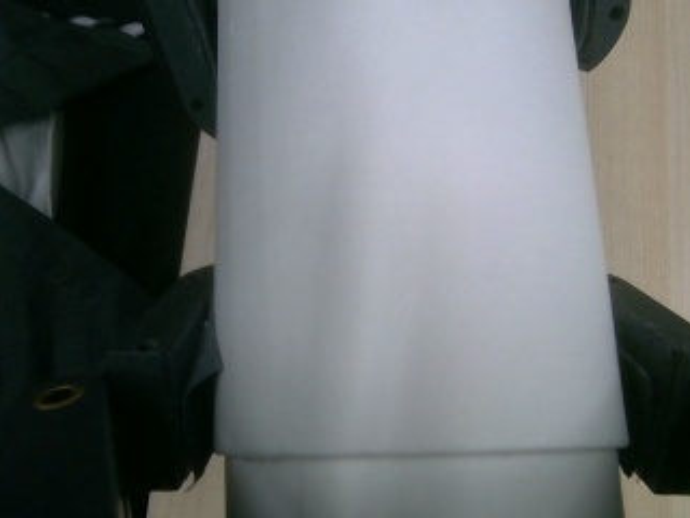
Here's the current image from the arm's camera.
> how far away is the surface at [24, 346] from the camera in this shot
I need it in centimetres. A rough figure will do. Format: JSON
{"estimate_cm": 22}
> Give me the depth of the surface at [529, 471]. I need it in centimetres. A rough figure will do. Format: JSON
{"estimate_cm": 6}
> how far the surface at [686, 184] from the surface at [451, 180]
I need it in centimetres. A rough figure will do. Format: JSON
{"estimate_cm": 19}
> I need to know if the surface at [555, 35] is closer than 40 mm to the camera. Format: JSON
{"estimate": false}
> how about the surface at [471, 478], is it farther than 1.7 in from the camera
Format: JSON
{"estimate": true}
